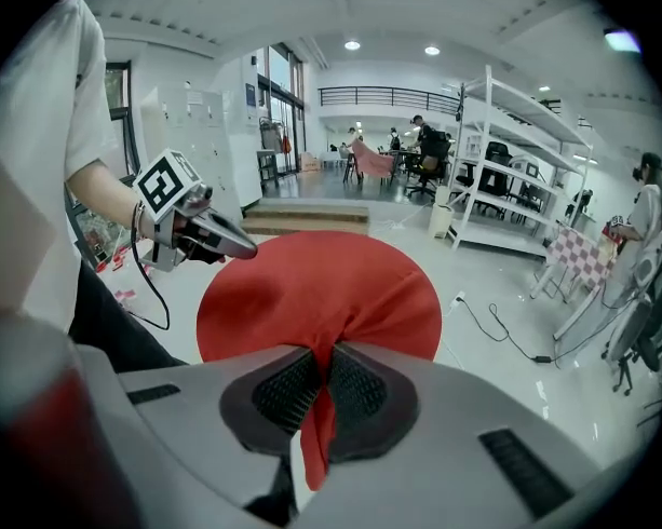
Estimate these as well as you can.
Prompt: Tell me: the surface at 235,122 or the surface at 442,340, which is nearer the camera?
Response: It looks like the surface at 442,340 is nearer.

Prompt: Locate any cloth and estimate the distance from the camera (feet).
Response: 316,289, 1 foot

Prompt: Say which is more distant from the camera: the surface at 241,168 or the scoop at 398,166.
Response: I don't see the scoop anywhere in the frame.

